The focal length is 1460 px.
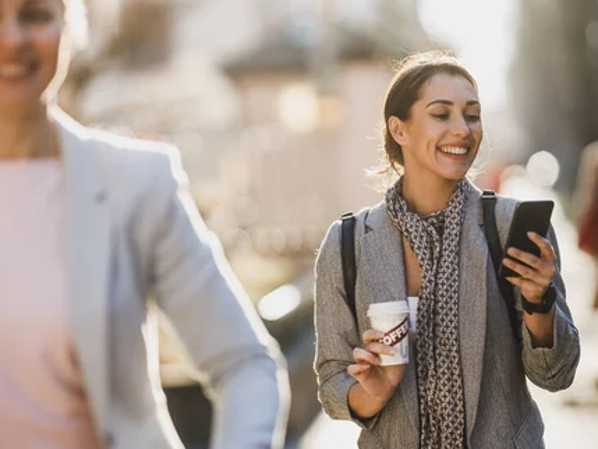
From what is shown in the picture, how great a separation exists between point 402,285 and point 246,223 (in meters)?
22.2

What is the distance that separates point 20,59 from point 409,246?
1.19 m

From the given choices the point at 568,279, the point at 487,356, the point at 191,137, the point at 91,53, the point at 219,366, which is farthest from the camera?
the point at 191,137

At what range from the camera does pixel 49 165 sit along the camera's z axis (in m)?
2.84

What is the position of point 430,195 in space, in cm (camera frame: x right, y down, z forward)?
(32, -7, 357)

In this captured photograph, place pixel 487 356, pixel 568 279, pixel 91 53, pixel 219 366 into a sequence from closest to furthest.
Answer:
pixel 219 366 → pixel 487 356 → pixel 91 53 → pixel 568 279

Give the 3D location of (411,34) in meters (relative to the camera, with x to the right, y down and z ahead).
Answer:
(4.66, -7.86, 60.60)

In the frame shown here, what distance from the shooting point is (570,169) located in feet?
250

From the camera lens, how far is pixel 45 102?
2872mm

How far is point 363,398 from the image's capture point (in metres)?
3.44

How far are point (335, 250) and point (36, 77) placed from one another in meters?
1.06

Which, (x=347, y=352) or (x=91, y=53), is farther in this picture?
(x=91, y=53)

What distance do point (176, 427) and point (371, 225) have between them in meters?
6.30

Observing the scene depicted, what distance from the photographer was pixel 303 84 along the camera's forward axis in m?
29.4

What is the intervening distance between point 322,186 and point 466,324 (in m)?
20.7

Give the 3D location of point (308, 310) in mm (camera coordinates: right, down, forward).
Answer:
(97, 848, 14477)

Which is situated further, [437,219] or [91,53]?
[91,53]

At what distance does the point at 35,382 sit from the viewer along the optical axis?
8.78 ft

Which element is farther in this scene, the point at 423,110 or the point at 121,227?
the point at 423,110

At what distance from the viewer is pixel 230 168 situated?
29236mm

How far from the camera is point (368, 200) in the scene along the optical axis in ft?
80.5

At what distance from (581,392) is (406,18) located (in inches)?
1862

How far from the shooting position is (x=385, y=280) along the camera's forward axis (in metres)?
3.53
